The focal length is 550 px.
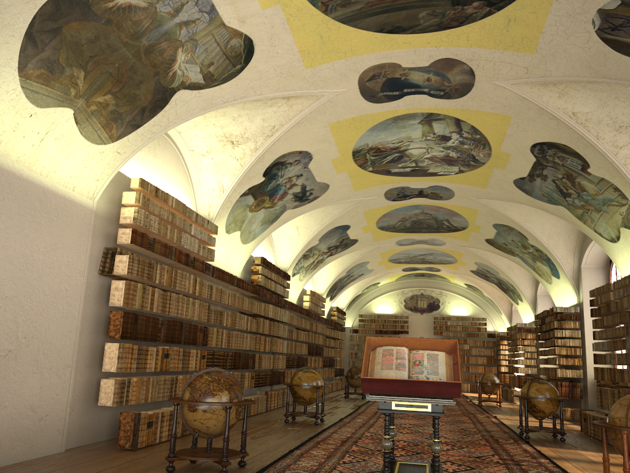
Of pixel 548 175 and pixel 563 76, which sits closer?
pixel 563 76

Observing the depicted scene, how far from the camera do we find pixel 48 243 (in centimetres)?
842

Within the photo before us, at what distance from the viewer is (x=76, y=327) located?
9.11 meters

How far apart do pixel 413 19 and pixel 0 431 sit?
909 cm

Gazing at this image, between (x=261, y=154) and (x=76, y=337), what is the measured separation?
6.23m

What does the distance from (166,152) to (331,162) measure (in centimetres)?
487

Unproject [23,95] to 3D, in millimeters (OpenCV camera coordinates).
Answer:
(-3967, -2071, 7428)

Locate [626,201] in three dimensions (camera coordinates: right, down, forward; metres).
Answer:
(7.25, -1.08, 12.69)

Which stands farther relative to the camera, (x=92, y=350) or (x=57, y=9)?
(x=92, y=350)

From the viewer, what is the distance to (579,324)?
1896cm

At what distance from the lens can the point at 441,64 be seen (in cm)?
1088

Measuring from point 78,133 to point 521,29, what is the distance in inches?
297

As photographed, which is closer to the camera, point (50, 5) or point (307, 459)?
point (50, 5)

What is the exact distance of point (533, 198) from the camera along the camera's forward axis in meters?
16.4

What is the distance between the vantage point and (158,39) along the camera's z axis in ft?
27.7

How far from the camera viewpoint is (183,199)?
13.4 meters

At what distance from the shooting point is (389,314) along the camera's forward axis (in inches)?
1493

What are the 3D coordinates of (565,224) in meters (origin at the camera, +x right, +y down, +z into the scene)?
(8.57, -0.78, 18.69)

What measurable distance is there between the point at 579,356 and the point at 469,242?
742 centimetres

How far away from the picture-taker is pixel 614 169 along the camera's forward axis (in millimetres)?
12083

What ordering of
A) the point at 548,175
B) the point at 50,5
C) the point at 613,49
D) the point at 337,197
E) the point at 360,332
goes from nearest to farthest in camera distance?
1. the point at 50,5
2. the point at 613,49
3. the point at 548,175
4. the point at 337,197
5. the point at 360,332

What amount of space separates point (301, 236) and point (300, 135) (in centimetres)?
804

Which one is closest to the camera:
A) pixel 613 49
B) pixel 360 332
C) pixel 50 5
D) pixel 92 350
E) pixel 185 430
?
pixel 50 5
